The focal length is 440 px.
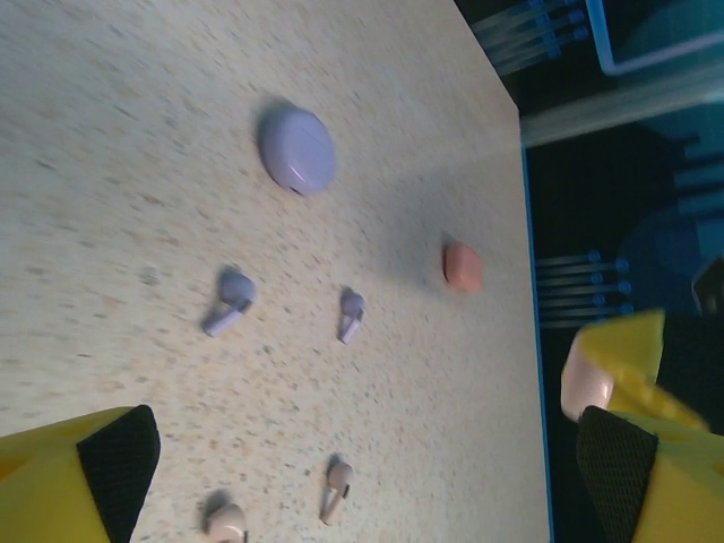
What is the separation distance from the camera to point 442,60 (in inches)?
19.59

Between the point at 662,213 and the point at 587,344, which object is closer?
the point at 587,344

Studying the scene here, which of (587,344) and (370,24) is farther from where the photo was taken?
(370,24)

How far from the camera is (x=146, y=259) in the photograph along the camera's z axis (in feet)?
0.591

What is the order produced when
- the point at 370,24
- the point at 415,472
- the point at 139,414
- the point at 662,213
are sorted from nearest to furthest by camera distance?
the point at 139,414, the point at 415,472, the point at 370,24, the point at 662,213

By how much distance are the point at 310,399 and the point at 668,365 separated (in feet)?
0.582

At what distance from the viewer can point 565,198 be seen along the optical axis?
0.782m

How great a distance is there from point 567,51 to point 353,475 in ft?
2.185

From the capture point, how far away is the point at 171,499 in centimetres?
17.6

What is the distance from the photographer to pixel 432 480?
1.183 feet

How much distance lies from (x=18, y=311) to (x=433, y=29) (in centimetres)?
48.3

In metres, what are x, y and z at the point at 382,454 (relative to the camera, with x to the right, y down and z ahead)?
(0.015, 0.128, 0.306)

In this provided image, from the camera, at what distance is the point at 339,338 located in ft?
0.913

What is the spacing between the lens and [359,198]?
0.318m

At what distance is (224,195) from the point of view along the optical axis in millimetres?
217

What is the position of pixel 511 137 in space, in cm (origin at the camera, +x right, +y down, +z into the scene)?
(24.8, -22.0, 72.5)

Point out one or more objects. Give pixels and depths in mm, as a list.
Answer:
- closed salmon-orange case (463,266): 421 mm
- purple buds (236,289): 207 mm

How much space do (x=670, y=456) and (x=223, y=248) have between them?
18.9 cm
